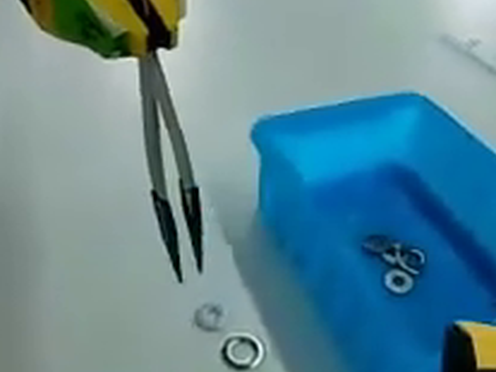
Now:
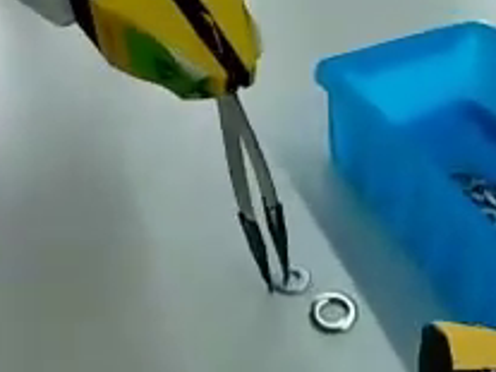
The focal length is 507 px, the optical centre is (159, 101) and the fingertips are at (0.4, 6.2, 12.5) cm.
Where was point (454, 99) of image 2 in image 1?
[380, 162]
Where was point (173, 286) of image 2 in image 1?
[100, 311]
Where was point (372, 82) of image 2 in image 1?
[302, 143]
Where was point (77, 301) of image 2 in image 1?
[14, 314]
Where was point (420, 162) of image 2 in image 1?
[337, 221]
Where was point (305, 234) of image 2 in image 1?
[225, 272]
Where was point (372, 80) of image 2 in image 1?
[303, 141]
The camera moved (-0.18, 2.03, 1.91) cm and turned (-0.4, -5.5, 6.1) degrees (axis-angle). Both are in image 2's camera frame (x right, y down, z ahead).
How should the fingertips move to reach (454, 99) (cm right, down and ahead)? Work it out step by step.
Match in image 1: (380, 162)
Lens distortion: too large to triangulate
Depth by eye: about 26.6 cm
Right of the camera: about 17.6 cm
Down from the camera: about -0.1 cm
From the fingertips = (right, down, depth) - fingertips = (17.6, -0.1, 26.6) - (0.4, 6.2, 12.5) = (17.2, -6.3, 14.1) cm
Between the fingers? no
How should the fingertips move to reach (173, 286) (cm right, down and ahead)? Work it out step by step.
Match in image 1: (100, 311)
Lens distortion: too large to triangulate
Depth by eye: about 20.8 cm
Right of the camera: about 0.6 cm
Down from the camera: about 7.9 cm
From the fingertips = (right, down, depth) - fingertips = (0.6, 7.9, 20.8) - (0.4, 6.2, 12.5) = (0.2, 1.7, 8.3) cm
Between the fingers? no
